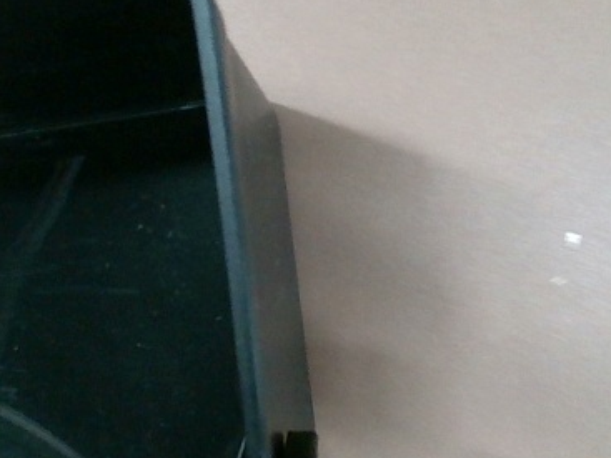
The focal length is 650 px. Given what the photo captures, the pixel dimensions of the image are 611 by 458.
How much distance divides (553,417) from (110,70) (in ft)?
0.56

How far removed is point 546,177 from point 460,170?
27 millimetres

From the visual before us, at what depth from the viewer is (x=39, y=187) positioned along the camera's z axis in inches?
8.77

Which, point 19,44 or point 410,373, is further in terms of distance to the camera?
point 410,373

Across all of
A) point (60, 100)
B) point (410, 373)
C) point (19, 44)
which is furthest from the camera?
point (410, 373)

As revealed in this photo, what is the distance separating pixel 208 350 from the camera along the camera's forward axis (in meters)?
0.22

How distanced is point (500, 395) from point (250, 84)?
13.2 centimetres

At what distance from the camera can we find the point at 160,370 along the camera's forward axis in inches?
8.70

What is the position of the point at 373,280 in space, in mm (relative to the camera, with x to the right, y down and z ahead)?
(23, 17, 212)

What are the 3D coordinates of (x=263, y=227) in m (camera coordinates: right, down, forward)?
(-0.009, 0.000, 0.142)

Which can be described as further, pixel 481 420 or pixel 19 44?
pixel 481 420

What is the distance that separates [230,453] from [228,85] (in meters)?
0.15

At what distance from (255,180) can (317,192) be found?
2.94 inches

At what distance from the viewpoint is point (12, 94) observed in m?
0.18

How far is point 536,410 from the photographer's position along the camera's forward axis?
0.21 m

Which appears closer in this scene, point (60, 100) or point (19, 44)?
point (19, 44)

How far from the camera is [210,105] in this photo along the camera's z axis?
0.379 feet

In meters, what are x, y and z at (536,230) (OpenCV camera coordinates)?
(0.075, 0.001, 0.205)

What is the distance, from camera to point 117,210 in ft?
0.72

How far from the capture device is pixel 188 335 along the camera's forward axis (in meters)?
0.22

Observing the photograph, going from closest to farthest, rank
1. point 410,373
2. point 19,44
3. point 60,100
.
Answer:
point 19,44
point 60,100
point 410,373

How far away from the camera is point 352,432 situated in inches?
8.45

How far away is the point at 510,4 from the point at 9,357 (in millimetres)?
208
